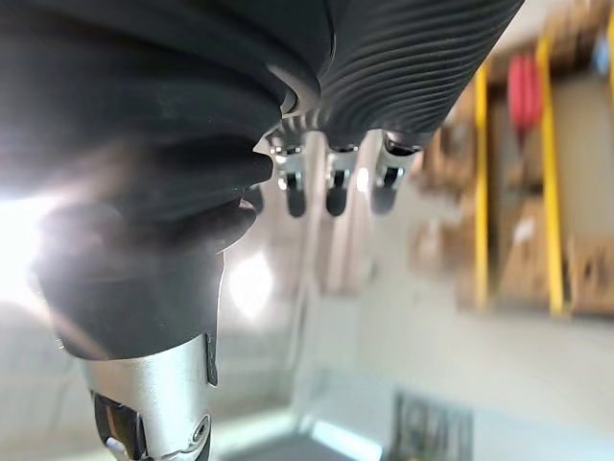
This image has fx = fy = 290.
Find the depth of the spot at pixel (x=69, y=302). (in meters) 0.063
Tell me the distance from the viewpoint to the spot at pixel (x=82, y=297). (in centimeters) 6.2
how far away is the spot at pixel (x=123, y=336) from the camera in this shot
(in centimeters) 7.2
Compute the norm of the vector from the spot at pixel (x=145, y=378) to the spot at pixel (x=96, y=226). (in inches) 2.0
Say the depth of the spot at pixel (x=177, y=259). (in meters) 0.063
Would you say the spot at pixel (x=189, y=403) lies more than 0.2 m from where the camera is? nope
